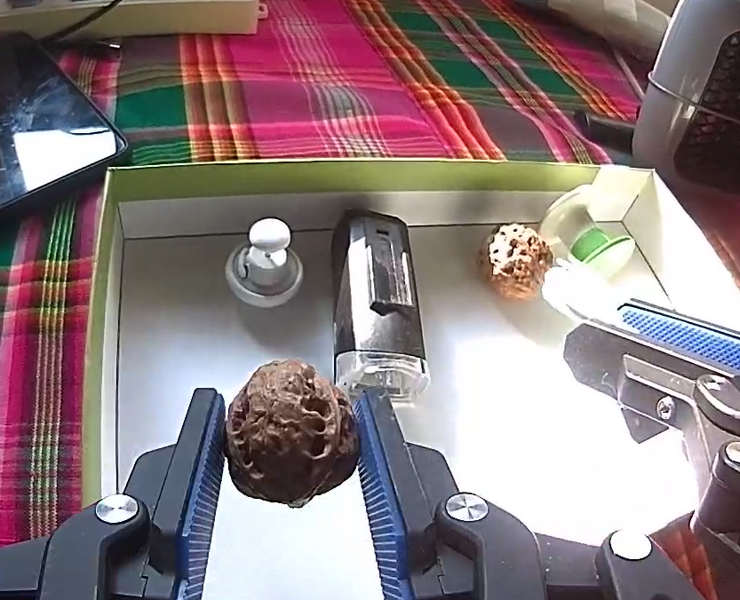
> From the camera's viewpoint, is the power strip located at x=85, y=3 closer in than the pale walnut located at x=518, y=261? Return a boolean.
False
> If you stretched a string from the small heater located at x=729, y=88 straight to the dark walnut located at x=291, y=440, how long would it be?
28.4 centimetres
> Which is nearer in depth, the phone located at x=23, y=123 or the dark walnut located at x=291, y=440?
The dark walnut
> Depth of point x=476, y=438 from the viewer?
17.0 centimetres
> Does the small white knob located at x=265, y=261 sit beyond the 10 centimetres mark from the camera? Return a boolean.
True
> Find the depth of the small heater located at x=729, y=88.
23.2 centimetres
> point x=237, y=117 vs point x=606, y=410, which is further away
Point x=237, y=117
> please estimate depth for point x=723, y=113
24.2 centimetres
